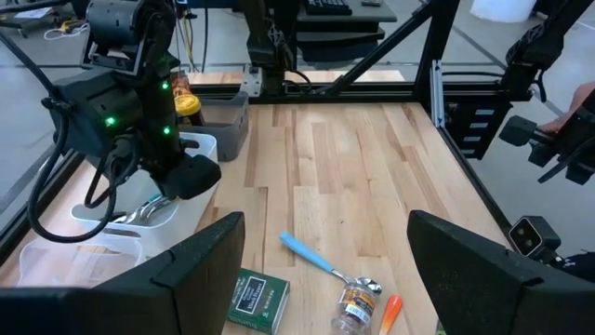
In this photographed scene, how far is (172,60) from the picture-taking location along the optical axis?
360 millimetres

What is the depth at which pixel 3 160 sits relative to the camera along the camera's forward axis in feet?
6.274

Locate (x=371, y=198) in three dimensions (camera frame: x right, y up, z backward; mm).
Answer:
(119, -47, -502)

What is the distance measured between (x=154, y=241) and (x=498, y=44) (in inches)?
145.43

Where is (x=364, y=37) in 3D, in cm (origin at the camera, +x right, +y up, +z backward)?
(24.2, 49.4, -112.0)

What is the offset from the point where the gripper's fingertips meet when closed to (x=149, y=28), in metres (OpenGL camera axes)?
(-0.161, 0.160, -0.188)

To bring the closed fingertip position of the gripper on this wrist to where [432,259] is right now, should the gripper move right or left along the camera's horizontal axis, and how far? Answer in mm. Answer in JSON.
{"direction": "right", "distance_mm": 30}

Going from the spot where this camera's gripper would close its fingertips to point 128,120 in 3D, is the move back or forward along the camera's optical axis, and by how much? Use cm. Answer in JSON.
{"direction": "forward", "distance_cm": 19.8}

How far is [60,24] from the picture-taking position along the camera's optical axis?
374.0 centimetres

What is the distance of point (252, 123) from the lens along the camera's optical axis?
669 mm

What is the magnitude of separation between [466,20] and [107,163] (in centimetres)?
431.5

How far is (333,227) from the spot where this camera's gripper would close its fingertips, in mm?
359

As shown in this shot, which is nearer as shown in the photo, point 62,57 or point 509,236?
point 509,236

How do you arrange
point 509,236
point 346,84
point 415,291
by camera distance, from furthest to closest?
point 346,84 > point 509,236 > point 415,291

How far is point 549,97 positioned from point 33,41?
515.9cm

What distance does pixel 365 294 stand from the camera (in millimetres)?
342

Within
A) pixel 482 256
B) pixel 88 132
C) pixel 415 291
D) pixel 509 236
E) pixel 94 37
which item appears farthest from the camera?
pixel 509 236

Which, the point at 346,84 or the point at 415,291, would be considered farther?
the point at 346,84

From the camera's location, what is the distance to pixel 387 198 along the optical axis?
19.75 inches

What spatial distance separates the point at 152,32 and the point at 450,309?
340 mm

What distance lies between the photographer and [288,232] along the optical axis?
453 millimetres

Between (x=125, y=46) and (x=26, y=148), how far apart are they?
2377 millimetres

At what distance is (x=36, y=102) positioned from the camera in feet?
7.975

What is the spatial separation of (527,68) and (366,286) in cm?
66.0

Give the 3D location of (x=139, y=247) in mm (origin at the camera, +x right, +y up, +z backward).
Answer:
(-206, -99, -384)

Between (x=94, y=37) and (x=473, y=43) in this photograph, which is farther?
(x=473, y=43)

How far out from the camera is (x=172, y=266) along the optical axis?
6.6cm
